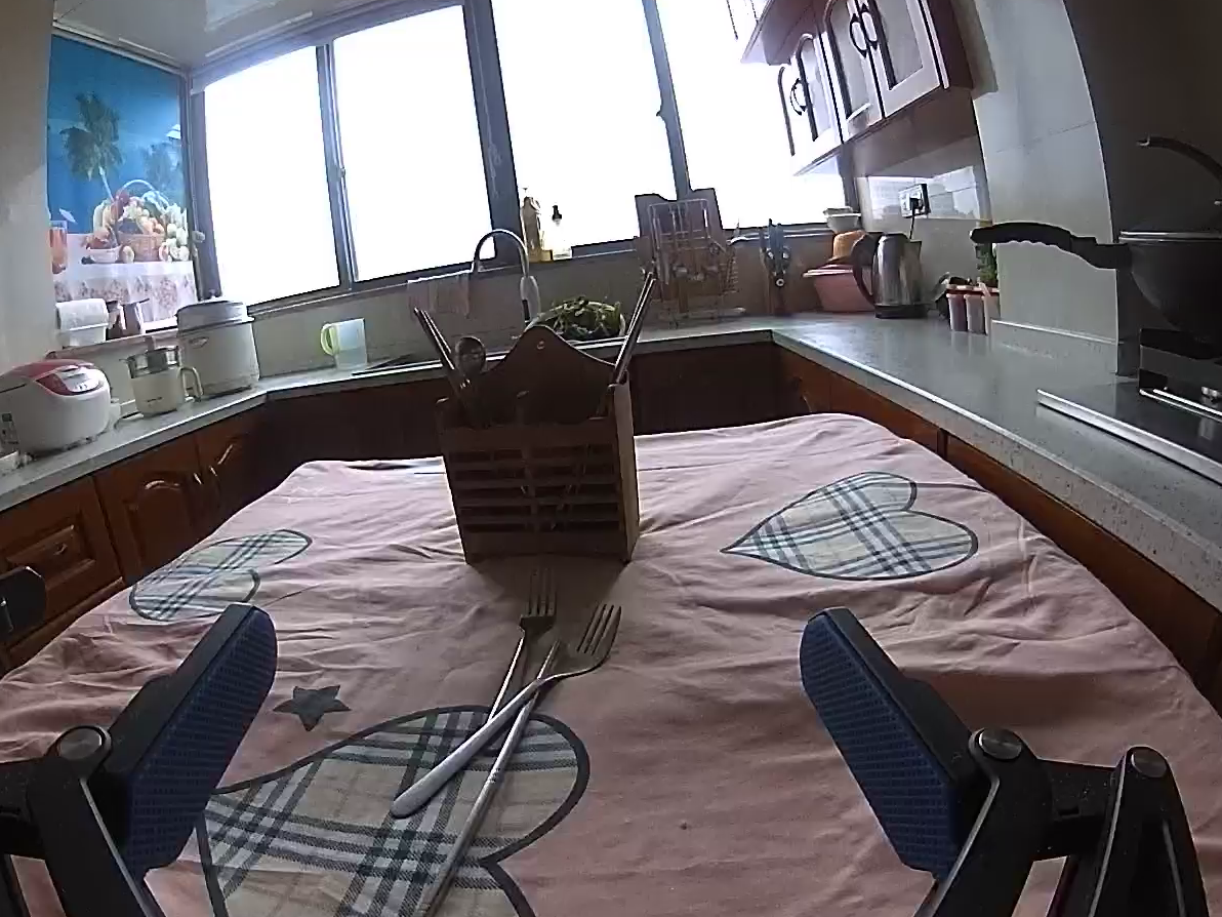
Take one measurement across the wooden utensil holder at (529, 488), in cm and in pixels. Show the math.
Real span ≈ 14.9 cm
Edges: (451, 490), (634, 471)
Span in the image = √((634 − 451)² + (490 − 471)²) = 184 px
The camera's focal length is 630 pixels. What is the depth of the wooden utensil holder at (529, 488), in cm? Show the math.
Distance = focal length × real span ÷ span in the image = 630 × 14.9 ÷ 184 = 51.0 cm
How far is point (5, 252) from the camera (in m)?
1.278
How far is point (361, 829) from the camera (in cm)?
23.3
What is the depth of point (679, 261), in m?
1.834
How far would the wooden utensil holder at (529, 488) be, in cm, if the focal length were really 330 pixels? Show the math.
Distance = focal length × real span ÷ span in the image = 330 × 14.9 ÷ 184 = 26.7 cm
